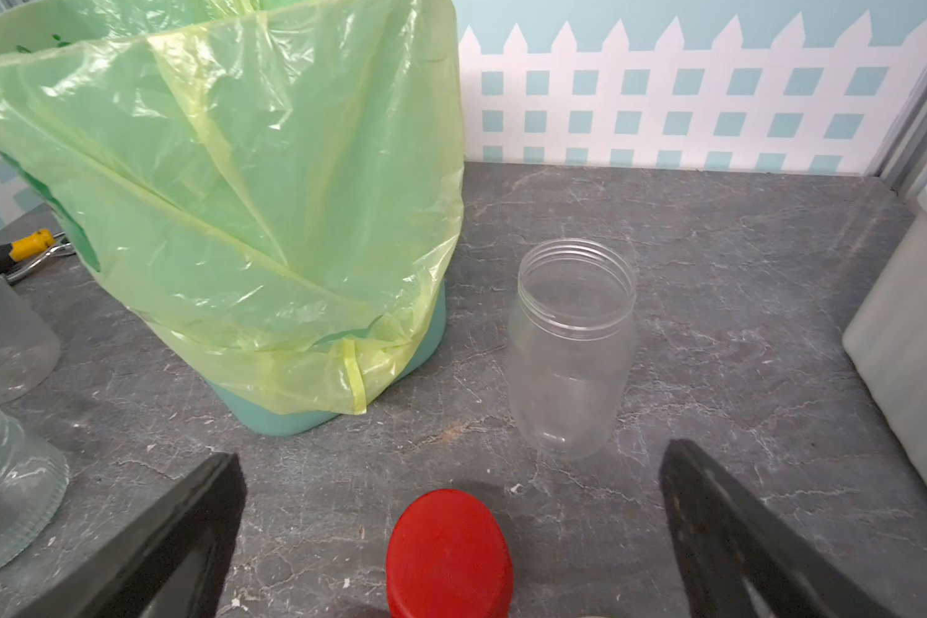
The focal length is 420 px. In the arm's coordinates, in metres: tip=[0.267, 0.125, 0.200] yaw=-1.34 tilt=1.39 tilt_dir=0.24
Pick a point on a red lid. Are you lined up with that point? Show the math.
Red lid: at (447, 559)
Where the gripper would land if lowered vertically: below the picture
Gap right in the picture ≈ -0.014 m
Gap up in the picture ≈ 0.040 m
Picture right, in the arm's axes = (cos(yaw), sin(yaw)) = (cos(-1.34), sin(-1.34)) = (0.229, -0.973)
Picture up, in the arm's axes = (-sin(yaw), cos(yaw)) = (0.973, 0.229)
Move = gap right × picture right + gap up × picture up = -0.014 × (0.229, -0.973) + 0.040 × (0.973, 0.229) = (0.036, 0.023) m
Target = tip + move = (0.267, 0.125) + (0.036, 0.023) = (0.303, 0.148) m
Distance to move = √(0.036² + 0.023²) = 0.043 m
Lined up (within 0.02 m)? 0.043 ≥ 0.02, so no
